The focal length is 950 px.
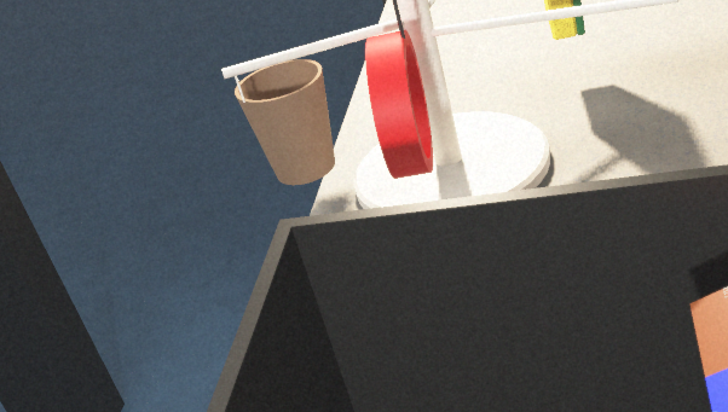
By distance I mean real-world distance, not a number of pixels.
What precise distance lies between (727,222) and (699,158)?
12.66 inches

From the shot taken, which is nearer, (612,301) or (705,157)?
(612,301)

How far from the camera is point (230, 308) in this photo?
2.258 meters

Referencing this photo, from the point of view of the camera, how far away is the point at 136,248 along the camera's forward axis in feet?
8.545

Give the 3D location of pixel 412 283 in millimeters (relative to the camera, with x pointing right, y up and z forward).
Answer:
(22, -35, 428)

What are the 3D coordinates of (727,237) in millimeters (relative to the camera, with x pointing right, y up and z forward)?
(147, -13, 391)

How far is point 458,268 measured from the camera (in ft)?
1.376

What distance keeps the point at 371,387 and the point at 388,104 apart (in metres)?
0.186

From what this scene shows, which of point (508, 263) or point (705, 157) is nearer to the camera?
point (508, 263)

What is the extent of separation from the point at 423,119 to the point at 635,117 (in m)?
0.203

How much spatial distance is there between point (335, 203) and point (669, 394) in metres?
0.369

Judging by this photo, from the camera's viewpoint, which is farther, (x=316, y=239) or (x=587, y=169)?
(x=587, y=169)

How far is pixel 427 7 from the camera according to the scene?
67.8 cm

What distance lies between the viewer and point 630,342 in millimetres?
429

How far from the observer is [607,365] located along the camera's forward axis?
1.437 ft

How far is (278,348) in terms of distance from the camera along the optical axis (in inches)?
15.24

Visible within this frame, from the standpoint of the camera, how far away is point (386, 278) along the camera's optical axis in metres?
0.429
